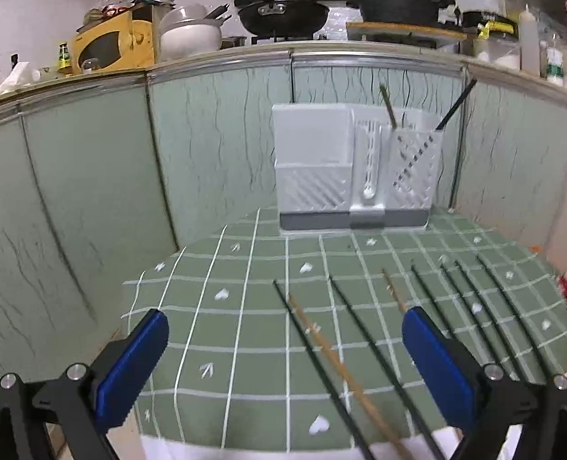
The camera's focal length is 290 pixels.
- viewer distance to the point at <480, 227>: 424 mm
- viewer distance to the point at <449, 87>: 562 mm
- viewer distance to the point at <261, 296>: 310 mm
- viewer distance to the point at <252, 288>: 322 mm
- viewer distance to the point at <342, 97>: 650 mm
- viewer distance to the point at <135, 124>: 724 mm
